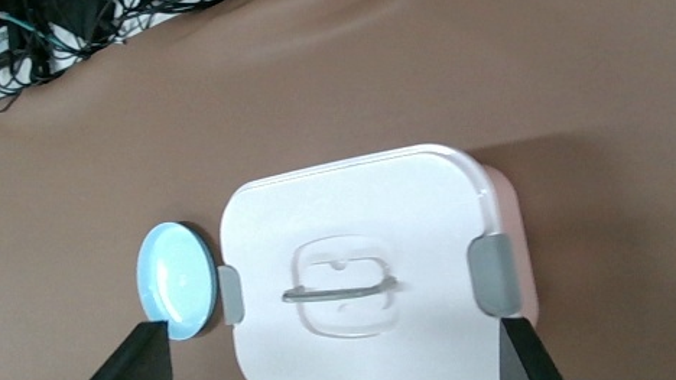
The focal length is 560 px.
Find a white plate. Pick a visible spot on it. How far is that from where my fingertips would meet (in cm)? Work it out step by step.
Where the fingertips would meet: at (335, 329), depth ≈ 16.4 cm
White plate: at (176, 279), depth ≈ 90.5 cm
Forward = object depth - fingertip depth = 90.5 - 16.4 = 74.1 cm
Right of the fingertips ≈ -30.6 cm
Down from the fingertips ≈ 18.9 cm
Distance = √(forward² + right² + down²) = √(74.1² + (-30.6)² + 18.9²) = 82.4 cm
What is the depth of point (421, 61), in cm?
67.1
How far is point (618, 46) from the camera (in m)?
0.55
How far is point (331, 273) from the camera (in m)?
0.55
